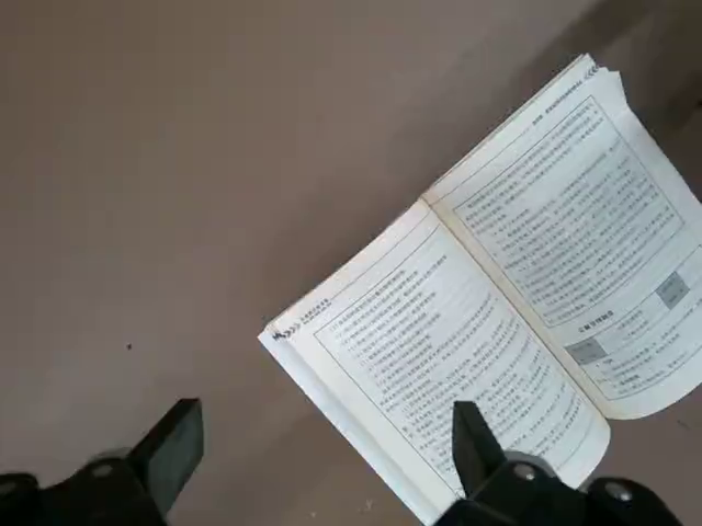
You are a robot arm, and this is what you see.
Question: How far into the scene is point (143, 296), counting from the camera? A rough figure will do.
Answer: 314 mm

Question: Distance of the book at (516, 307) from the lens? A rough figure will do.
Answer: 323 mm

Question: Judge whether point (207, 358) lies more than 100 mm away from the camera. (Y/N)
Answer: Y

